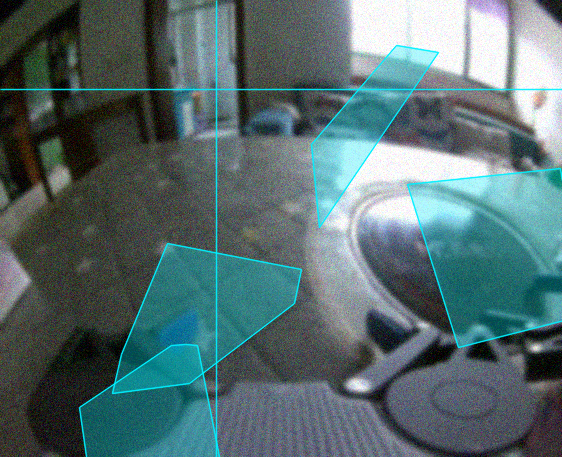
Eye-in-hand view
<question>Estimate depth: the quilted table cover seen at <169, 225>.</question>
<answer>Along the camera's viewing axis, the quilted table cover seen at <169, 225> is 23.8 centimetres out.</answer>
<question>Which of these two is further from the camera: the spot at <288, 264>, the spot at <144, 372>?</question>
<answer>Given the spot at <288, 264> and the spot at <144, 372>, the farther one from the lens is the spot at <288, 264>.</answer>
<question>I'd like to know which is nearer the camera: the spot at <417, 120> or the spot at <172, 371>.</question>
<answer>Of the two, the spot at <417, 120> and the spot at <172, 371>, the one nearest the camera is the spot at <172, 371>.</answer>
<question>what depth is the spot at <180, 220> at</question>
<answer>From the lens, the spot at <180, 220> is about 24.5 centimetres away.</answer>
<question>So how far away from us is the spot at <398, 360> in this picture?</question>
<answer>The distance between the lens and the spot at <398, 360> is 7.2 centimetres.</answer>
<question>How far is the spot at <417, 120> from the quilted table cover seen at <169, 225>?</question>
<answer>The quilted table cover seen at <169, 225> lies at a distance from the spot at <417, 120> of about 176.1 centimetres.</answer>
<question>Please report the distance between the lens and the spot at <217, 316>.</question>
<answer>From the viewpoint of this photo, the spot at <217, 316> is 15.7 centimetres away.</answer>
